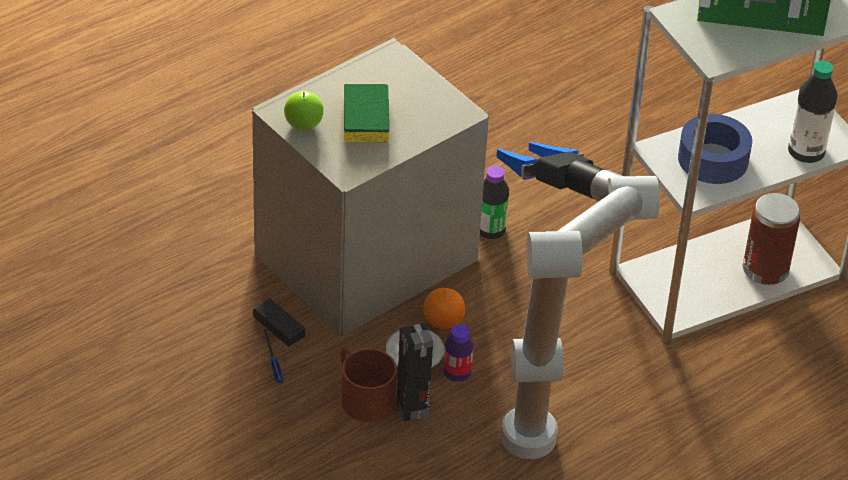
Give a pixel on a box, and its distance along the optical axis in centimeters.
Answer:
(414, 371), 381.5 centimeters

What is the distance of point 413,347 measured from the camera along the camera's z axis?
377.3 cm

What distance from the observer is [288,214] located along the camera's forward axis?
13.045 feet

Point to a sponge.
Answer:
(366, 113)

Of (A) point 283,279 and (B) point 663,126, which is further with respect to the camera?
(B) point 663,126

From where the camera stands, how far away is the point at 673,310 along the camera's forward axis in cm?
397.9

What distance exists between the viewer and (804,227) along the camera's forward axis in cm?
422.8

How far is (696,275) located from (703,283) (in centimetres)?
2.1

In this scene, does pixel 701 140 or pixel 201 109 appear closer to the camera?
pixel 701 140

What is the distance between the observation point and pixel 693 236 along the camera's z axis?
166.19 inches

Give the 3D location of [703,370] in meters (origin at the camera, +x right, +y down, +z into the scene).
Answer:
(0.462, 0.216, 3.999)

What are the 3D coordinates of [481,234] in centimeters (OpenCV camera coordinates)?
(10.0, -1.0, 419.9)

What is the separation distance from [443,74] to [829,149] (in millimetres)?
847

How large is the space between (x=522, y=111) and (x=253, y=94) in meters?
0.49

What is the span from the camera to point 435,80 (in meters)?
3.98

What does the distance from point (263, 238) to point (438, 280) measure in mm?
305

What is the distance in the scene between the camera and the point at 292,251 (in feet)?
13.21

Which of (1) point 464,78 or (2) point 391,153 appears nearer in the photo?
(2) point 391,153

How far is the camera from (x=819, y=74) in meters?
3.82
